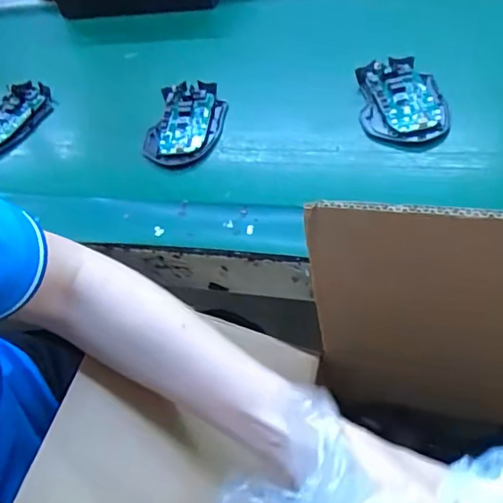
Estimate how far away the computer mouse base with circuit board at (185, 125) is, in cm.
52.9
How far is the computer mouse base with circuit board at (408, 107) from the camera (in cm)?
48.3
